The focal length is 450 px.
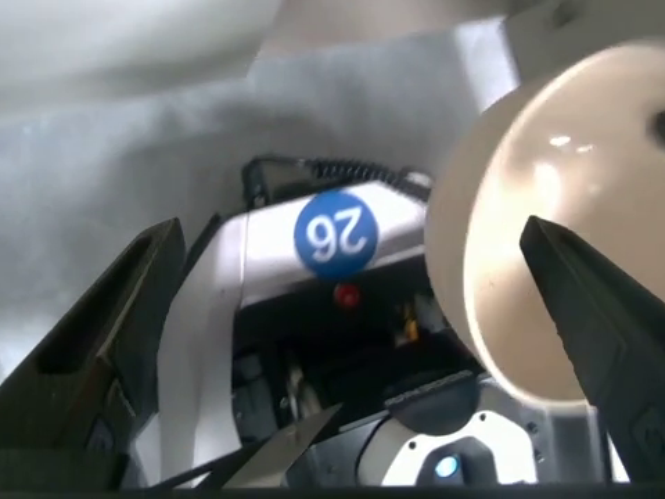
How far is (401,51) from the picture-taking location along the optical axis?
70.9cm

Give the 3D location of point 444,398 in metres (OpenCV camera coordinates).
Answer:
(0.083, 0.111, 0.334)

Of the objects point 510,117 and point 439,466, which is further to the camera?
point 439,466

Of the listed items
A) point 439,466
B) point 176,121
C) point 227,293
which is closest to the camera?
point 439,466

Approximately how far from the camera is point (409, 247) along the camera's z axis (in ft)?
1.705

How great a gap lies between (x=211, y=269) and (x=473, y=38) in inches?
23.06

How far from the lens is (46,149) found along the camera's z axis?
0.575 metres

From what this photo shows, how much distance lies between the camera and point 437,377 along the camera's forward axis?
352 mm

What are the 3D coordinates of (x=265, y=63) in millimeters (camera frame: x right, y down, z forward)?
(-98, -271, 652)

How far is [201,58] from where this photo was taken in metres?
0.465

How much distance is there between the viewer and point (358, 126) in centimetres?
71.0

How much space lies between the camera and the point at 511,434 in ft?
1.127

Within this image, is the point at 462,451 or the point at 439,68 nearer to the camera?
the point at 462,451

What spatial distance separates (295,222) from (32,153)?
1.243ft

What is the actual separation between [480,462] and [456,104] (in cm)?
58.3

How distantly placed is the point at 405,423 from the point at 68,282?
520mm

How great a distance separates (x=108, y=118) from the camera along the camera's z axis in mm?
593

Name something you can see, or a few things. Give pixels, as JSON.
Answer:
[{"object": "bowl", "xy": [511, 298]}]
